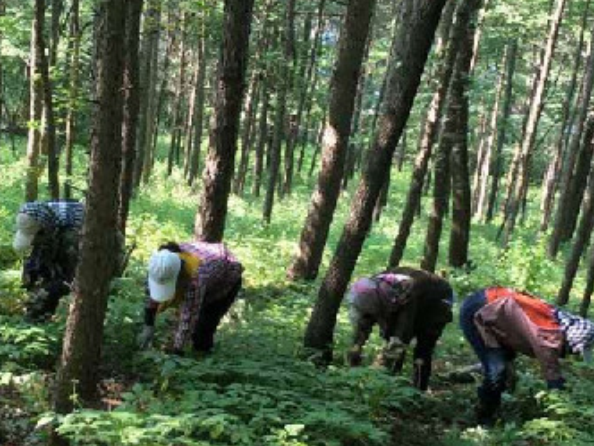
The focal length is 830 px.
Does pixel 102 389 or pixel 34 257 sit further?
pixel 34 257

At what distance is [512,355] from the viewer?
890cm

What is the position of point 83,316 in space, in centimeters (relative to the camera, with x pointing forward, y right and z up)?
(613, -160, -70)

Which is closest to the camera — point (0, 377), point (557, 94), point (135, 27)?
point (0, 377)

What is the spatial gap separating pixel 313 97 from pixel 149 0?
23.9 m

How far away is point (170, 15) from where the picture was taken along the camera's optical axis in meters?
27.4

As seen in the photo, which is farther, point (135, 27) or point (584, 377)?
point (584, 377)

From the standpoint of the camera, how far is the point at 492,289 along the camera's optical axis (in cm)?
903

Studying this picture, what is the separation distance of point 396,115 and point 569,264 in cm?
907

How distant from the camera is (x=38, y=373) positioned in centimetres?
735

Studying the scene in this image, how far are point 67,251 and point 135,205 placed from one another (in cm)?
1353

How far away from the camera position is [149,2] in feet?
52.5

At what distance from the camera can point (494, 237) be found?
3160cm

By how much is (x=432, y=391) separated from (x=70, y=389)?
519 centimetres

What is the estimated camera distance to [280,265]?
1579 cm

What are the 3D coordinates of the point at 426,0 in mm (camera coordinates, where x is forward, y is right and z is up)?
(8773, 1323, 2241)

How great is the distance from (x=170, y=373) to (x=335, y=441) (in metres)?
1.61

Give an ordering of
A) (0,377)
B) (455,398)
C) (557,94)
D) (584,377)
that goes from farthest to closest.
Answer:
1. (557,94)
2. (584,377)
3. (455,398)
4. (0,377)

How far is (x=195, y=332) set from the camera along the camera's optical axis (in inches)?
331

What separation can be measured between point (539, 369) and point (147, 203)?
46.8ft

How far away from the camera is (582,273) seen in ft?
92.0

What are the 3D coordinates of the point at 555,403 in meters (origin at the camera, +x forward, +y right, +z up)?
(8.77, 2.77, -1.94)
